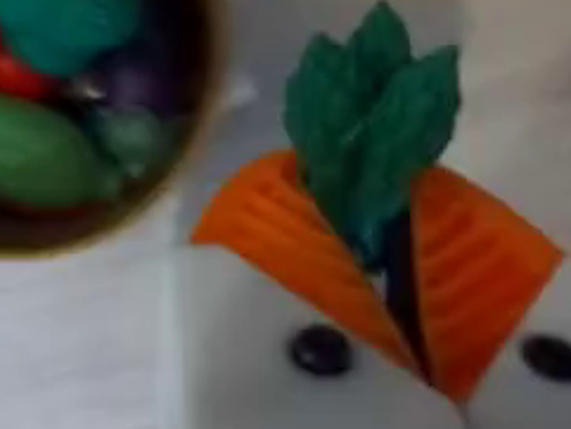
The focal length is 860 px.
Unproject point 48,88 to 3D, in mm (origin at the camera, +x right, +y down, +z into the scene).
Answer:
(-83, -44, 292)

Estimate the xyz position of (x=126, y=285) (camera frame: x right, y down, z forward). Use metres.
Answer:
(-0.066, 0.030, 0.357)

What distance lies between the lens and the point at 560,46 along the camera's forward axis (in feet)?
1.179

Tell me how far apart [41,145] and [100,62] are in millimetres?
35

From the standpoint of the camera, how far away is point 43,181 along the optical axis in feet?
0.930

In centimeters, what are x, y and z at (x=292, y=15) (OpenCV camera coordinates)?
(0.3, -8.1, 35.1)

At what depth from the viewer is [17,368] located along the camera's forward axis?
0.357 m

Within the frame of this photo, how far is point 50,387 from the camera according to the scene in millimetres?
359

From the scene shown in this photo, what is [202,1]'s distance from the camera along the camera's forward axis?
0.279 m

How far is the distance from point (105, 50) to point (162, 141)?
3.6cm

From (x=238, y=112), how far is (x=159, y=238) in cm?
6.1

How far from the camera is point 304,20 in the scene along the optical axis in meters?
0.352

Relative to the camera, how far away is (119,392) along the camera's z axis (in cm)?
36.1

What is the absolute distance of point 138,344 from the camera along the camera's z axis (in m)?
0.359

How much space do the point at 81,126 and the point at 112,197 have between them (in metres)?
0.029

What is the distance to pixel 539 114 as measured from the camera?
0.361 metres
